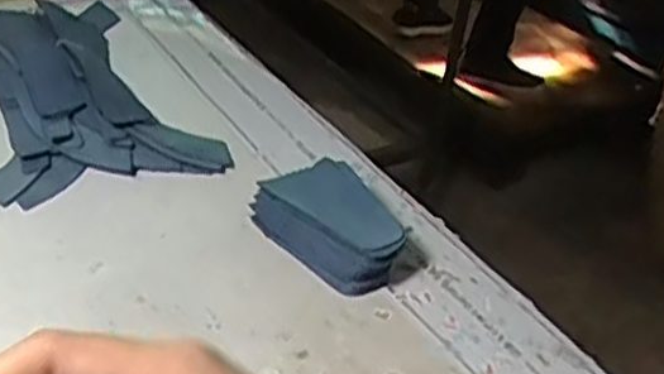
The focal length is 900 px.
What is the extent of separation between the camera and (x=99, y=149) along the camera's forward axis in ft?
1.991

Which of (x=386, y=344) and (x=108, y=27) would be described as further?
(x=108, y=27)

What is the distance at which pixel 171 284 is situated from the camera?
0.520m

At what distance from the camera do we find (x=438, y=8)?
8.746ft

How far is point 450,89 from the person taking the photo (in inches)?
90.80

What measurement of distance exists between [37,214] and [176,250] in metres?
0.096

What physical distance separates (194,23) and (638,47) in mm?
2256

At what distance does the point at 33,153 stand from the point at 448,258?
288 mm

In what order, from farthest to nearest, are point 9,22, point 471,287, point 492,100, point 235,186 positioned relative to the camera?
point 492,100, point 9,22, point 235,186, point 471,287

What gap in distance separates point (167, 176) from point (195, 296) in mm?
118

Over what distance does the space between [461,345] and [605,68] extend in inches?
94.29

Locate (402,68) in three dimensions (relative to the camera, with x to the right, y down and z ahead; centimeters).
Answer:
(19.9, -33.3, 254.1)

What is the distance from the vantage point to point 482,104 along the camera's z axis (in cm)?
234.2

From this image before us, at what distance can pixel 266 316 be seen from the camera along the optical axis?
511mm

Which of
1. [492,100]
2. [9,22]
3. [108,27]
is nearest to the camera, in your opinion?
[9,22]

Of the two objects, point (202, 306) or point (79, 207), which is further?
point (79, 207)

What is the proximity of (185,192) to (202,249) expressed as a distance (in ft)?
0.191

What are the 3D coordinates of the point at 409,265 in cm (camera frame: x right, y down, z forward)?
(4.7, 4.8, 55.1)

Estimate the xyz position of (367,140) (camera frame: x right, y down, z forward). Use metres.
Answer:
(0.093, -0.122, 2.371)

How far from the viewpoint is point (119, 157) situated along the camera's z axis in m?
0.605

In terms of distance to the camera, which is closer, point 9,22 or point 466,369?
point 466,369

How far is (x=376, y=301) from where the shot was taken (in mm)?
524

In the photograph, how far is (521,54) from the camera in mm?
2717
